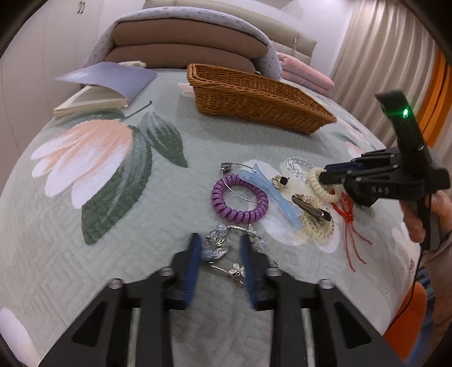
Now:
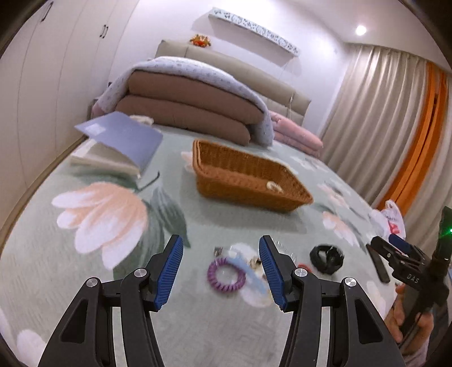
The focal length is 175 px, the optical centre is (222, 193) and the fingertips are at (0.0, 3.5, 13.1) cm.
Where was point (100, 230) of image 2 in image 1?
[74, 166]
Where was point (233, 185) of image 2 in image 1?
[240, 92]
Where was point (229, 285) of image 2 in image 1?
[245, 212]
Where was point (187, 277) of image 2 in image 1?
[184, 203]
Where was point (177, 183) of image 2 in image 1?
[173, 107]
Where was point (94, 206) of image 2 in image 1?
[72, 145]
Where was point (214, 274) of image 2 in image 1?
[221, 197]
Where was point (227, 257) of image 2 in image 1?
[240, 174]
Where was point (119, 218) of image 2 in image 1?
[97, 148]
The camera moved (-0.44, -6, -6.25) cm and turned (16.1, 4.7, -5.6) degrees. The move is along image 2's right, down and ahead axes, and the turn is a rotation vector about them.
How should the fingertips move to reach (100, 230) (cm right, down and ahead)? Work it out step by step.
In image 1: (74, 166)
Lens distortion: too large to triangulate
Depth: about 19.4 cm
Right of the camera: about -16.9 cm
Down from the camera: about 5.2 cm
From the fingertips = (right, down, depth) - fingertips = (-16.9, 5.2, 19.4) - (0.0, 3.5, 13.1) = (-16.9, 1.7, 6.3) cm
Between the fingers? no
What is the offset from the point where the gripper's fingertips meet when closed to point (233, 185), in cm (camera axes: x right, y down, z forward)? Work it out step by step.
In image 1: (240, 92)
Lens distortion: too large to triangulate
Depth: about 30.8 cm
Right of the camera = (x - centre x) * depth / focal length = (233 - 222) * 30.8 / 175 = 1.9 cm
Down from the camera = (y - centre y) * depth / focal length = (185 - 193) * 30.8 / 175 = -1.4 cm
From the fingertips = (right, down, depth) - fingertips = (1.9, -1.4, 30.8) - (0.0, 3.5, 13.1) = (1.9, -4.9, 17.7) cm
Between the fingers? no
